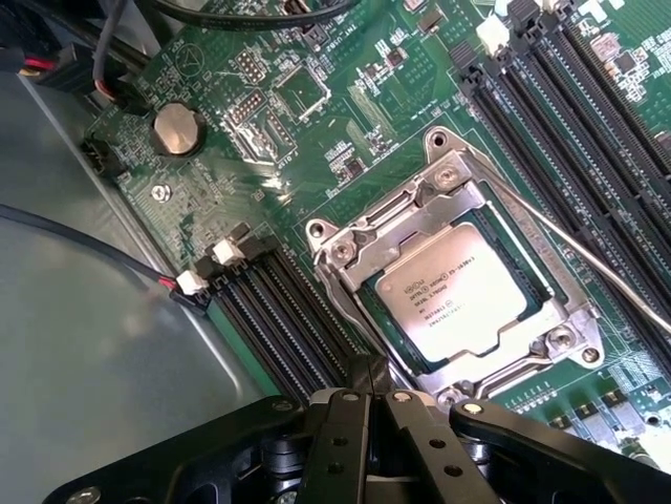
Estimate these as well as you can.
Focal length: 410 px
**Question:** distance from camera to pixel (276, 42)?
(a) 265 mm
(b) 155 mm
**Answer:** b

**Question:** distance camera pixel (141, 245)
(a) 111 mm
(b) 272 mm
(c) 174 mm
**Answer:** c

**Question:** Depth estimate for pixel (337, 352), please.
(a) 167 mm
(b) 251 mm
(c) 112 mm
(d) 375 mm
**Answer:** a

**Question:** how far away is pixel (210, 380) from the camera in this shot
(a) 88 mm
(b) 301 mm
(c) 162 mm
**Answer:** c

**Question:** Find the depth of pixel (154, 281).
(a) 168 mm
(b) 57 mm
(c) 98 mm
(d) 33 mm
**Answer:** a

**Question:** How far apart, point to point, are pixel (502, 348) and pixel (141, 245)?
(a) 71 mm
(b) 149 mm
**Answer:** b

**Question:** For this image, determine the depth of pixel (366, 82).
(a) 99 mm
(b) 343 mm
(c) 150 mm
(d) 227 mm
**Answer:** c

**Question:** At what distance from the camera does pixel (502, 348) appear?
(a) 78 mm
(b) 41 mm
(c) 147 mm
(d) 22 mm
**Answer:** c

